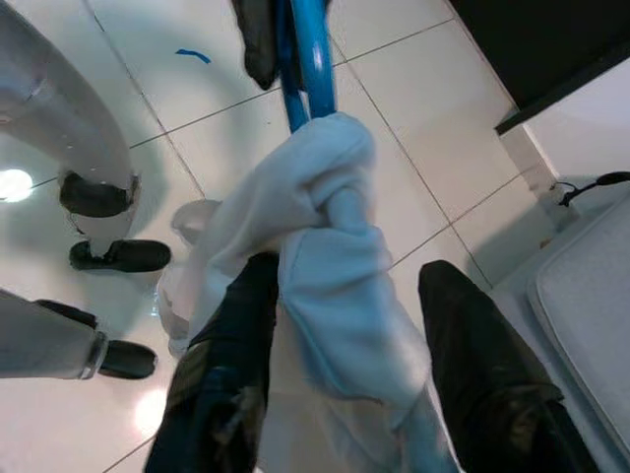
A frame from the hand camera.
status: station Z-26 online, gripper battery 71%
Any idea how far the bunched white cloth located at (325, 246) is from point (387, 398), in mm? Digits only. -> 35
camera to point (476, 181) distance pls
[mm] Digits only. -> 1118
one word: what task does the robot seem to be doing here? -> Hanging
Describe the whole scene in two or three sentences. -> The view looks down past two dark gripper fingers at a bunched white cloth, with a shiny blue object at the top. Below is a pale tiled floor with reflected lights, and grey and black equipment stands on the left. On the right there is a grey padded-looking surface, a black cable and a dark panel in the upper corner.
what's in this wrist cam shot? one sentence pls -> A bunched white cloth sits in front of dark gripper fingers, with a glossy blue object above it and a light tiled floor below.
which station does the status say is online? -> Station Z-26
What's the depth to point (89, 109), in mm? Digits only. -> 384
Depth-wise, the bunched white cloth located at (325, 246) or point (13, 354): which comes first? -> bunched white cloth located at (325, 246)
